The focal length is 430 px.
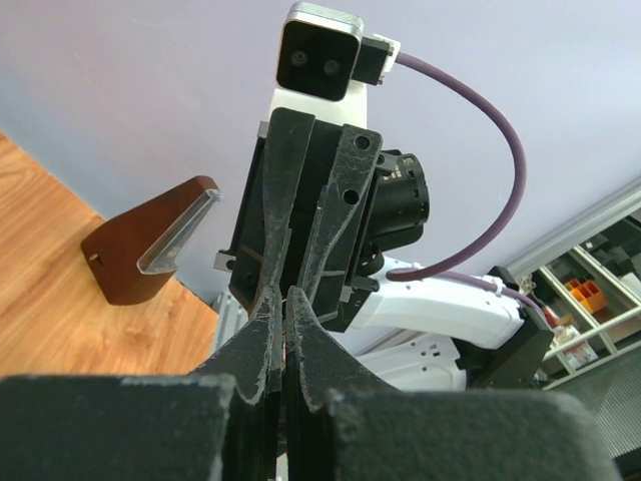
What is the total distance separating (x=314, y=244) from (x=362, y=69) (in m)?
0.112

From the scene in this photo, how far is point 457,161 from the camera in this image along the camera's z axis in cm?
69.5

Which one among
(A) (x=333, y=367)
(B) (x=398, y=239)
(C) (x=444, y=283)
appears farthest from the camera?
(C) (x=444, y=283)

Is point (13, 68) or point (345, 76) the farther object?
point (13, 68)

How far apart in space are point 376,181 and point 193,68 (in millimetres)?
479

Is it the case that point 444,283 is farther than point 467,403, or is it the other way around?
point 444,283

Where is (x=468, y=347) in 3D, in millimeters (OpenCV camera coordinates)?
(158, 115, 476)

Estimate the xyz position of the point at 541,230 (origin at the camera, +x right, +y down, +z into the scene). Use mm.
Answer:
(380, -16, 776)

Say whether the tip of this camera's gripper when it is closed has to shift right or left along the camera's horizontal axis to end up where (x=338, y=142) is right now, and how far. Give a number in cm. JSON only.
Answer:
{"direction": "right", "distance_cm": 2.2}

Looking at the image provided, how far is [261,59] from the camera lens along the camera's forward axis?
618 mm

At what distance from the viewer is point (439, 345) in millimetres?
486

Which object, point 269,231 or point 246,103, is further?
point 246,103

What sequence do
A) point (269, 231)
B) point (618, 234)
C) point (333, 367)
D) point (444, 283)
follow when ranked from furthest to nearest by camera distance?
1. point (618, 234)
2. point (444, 283)
3. point (269, 231)
4. point (333, 367)

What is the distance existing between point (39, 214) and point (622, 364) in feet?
14.545

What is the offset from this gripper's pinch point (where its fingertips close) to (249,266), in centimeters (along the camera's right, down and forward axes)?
(-2.4, -0.6, 7.3)

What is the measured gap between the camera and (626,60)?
64.6cm

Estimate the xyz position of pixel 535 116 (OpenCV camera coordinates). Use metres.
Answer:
(0.323, -0.187, 0.677)

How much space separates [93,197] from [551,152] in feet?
2.410

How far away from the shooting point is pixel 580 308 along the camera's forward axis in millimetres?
4086

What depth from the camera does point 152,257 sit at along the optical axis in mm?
549

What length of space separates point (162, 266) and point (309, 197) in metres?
0.402

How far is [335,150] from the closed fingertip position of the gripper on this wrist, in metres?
0.111

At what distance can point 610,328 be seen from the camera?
393.1 centimetres

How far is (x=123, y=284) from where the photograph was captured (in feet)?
1.809

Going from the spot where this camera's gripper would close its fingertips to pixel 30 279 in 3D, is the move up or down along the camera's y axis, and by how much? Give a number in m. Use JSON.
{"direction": "down", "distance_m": 0.026}

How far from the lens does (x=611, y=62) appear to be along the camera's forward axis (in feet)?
2.118

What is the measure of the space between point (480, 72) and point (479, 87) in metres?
0.021
